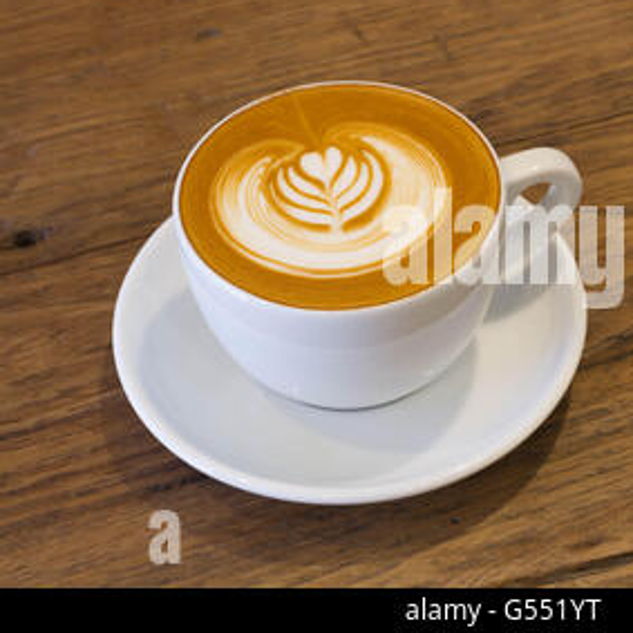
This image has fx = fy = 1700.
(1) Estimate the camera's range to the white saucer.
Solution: Somewhere near 55.3 cm.
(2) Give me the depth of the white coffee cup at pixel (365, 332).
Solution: 51.2 cm.
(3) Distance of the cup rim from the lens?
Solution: Roughly 50.6 cm.
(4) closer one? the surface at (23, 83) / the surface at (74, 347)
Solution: The surface at (74, 347) is closer to the camera.
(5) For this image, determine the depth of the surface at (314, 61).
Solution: I'd say 70.8 cm.
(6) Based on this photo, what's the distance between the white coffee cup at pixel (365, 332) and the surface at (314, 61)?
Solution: roughly 22.6 cm
